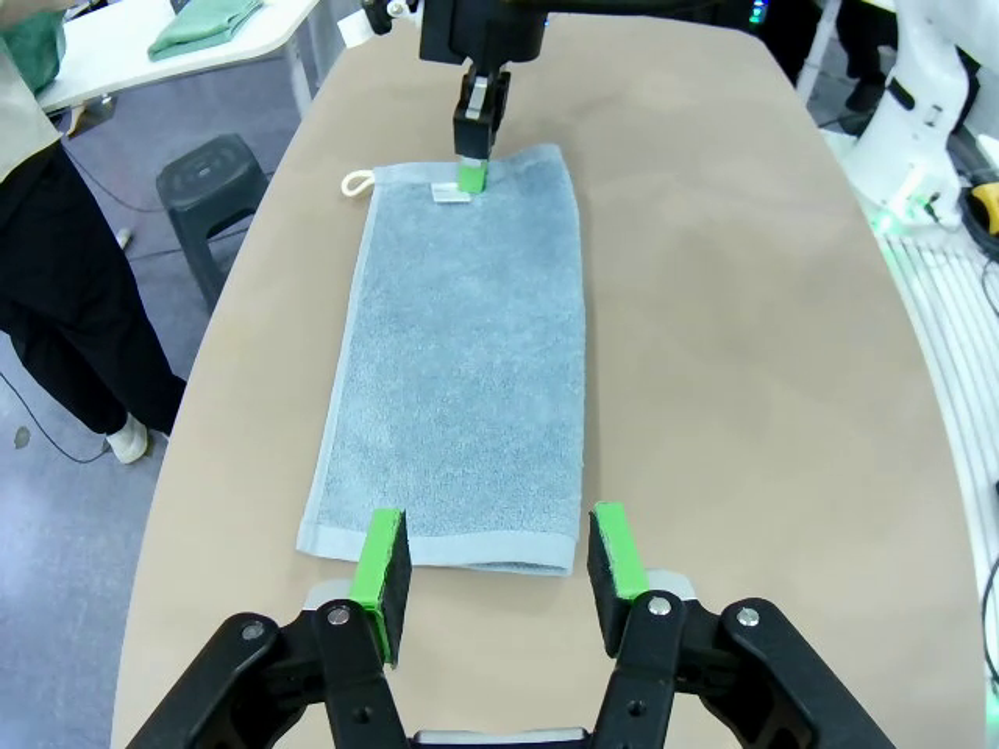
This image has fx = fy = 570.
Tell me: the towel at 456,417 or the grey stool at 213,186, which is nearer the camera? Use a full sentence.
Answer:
Between the grey stool at 213,186 and the towel at 456,417, the nearer to the camera turns out to be the towel.
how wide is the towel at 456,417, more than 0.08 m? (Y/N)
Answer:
Y
